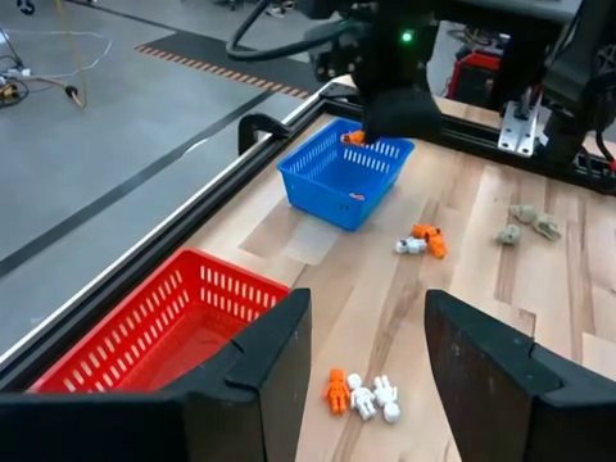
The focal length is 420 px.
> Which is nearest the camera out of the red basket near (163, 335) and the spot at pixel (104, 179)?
red basket near (163, 335)
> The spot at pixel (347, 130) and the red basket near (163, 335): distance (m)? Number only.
0.35
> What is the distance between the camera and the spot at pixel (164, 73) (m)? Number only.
2.81
